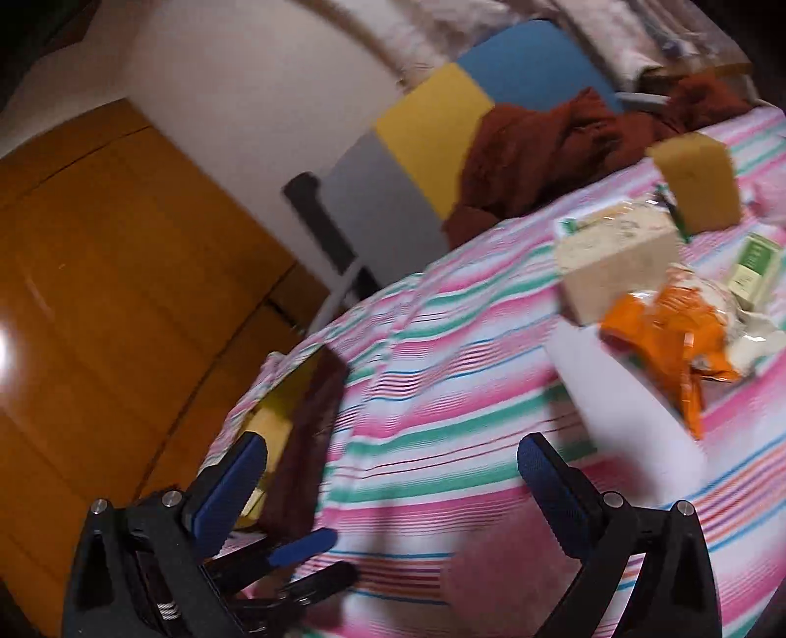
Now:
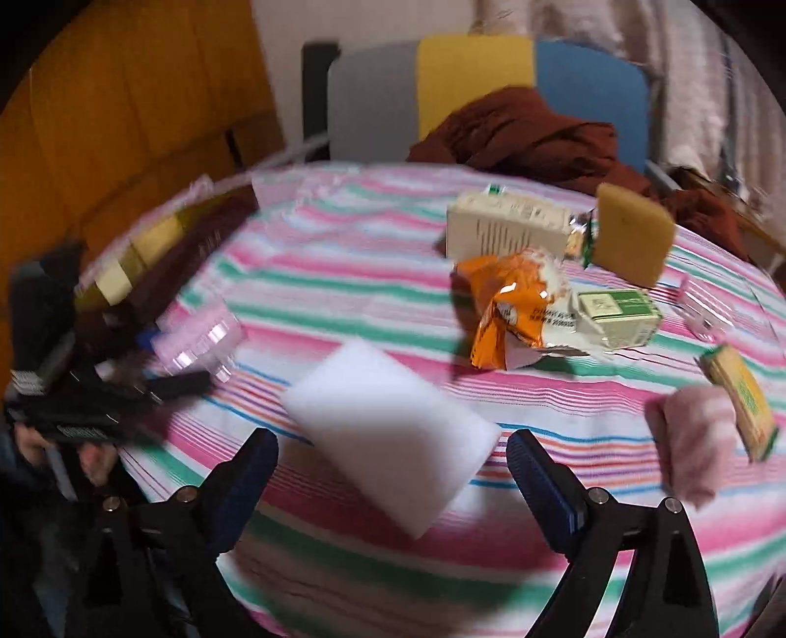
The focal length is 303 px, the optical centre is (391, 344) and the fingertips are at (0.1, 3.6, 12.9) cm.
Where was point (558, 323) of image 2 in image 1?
[736, 338]
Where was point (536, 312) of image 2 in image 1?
[718, 342]
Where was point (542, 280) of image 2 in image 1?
[709, 307]
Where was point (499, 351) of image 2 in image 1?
[700, 402]
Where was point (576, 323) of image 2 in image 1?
[748, 325]
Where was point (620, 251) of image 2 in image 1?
[702, 206]
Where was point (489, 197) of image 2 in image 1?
[575, 237]
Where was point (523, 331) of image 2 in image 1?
[721, 372]
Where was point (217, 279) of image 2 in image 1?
[356, 464]
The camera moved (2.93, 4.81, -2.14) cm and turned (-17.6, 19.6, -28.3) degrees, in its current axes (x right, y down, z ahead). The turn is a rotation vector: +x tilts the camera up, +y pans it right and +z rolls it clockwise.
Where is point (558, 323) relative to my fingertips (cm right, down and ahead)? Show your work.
In image 1: (736, 338)
Lens distortion: too large to triangulate
Estimated depth: about 14.2 cm
Right of the camera: about 8.8 cm
Down from the camera: about -1.1 cm
Offset = (right, down, depth) - fingertips = (8.8, -1.1, 14.2) - (0.1, 3.6, 12.9) = (8.7, -4.7, 1.3) cm
Between the fingers? no
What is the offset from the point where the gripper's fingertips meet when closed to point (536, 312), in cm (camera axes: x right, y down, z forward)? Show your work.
In image 1: (718, 342)
Lens distortion: too large to triangulate
Estimated depth: about 14.1 cm
Right of the camera: about 7.4 cm
Down from the camera: about -1.6 cm
Offset = (right, down, depth) - fingertips = (7.4, -1.6, 14.1) - (0.1, 3.6, 12.9) = (7.3, -5.2, 1.2) cm
Between the fingers? no
